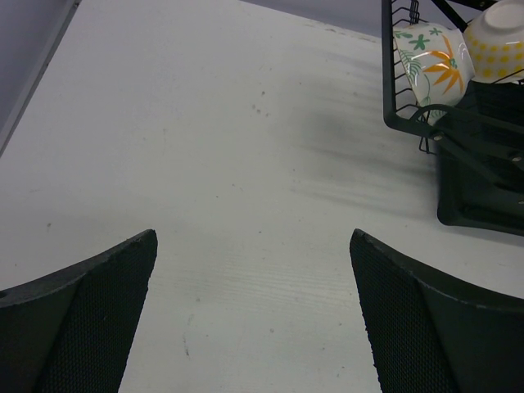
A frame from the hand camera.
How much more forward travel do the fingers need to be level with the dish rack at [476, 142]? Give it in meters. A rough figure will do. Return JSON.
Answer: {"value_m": 0.17}
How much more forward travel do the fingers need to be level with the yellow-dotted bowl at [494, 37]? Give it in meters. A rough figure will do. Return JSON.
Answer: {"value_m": 0.32}
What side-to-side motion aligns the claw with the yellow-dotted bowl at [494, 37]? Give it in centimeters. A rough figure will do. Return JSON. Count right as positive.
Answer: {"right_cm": 29}
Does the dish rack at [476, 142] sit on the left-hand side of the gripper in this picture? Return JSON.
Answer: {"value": false}
